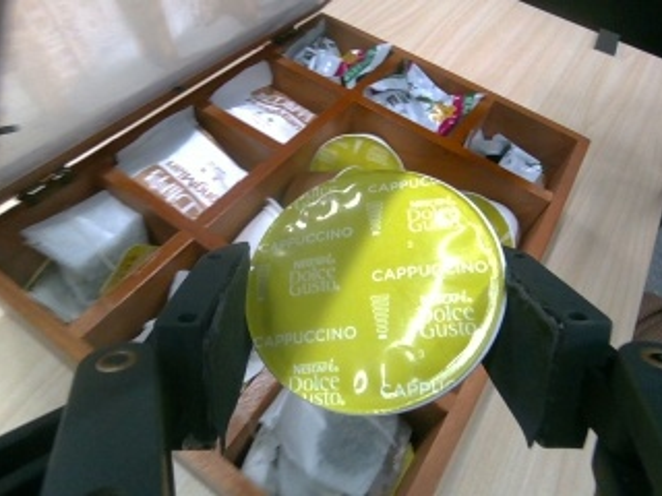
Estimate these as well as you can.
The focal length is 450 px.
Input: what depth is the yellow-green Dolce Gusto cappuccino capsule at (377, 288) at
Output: 8.0 centimetres
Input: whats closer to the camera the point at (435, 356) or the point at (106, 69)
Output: the point at (435, 356)
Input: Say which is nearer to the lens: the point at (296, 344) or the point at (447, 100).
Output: the point at (296, 344)
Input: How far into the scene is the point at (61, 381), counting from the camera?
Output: 19.6 centimetres
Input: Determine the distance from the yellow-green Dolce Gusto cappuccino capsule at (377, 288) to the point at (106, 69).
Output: 14.2 centimetres
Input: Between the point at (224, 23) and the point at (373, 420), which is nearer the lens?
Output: the point at (373, 420)
